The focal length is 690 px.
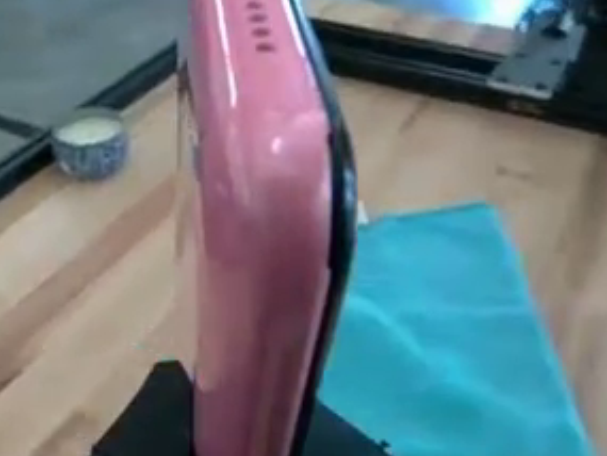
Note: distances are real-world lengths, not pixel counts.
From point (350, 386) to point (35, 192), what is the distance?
0.305 m

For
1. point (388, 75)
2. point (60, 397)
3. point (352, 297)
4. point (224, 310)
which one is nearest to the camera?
point (224, 310)

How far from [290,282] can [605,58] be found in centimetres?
62.3

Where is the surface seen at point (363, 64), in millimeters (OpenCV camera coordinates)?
(53, -155, 703)

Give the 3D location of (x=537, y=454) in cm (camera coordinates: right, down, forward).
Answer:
(11.1, 11.1, 35.7)

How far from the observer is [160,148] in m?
0.591

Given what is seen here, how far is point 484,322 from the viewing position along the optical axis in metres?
0.423

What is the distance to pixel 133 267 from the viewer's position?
18.38 inches

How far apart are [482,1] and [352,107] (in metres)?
2.764

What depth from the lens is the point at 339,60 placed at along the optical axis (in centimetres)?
71.1

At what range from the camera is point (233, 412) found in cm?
6.6

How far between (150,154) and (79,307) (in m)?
0.188

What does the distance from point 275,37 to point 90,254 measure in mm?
433

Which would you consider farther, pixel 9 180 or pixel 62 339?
pixel 9 180

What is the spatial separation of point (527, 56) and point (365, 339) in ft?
1.319

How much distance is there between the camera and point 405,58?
0.725m

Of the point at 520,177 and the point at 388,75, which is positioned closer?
the point at 520,177

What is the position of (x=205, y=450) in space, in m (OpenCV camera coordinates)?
(-0.010, 0.024, 0.072)

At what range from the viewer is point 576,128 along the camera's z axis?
0.643 meters

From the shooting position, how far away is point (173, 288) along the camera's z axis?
1.479 ft

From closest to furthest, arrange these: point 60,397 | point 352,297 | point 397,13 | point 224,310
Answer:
point 224,310 → point 60,397 → point 352,297 → point 397,13

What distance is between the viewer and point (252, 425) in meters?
0.067
